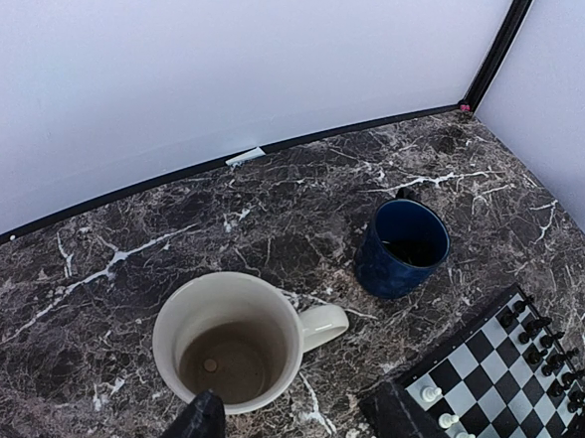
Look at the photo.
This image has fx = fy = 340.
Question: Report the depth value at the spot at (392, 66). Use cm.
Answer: 52.8

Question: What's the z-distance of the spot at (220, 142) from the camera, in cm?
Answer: 47.6

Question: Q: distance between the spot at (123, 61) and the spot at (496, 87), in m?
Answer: 0.769

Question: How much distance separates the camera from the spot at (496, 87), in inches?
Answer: 26.4

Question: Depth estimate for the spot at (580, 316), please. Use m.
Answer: 0.395

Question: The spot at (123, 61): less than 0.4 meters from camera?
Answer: Yes.

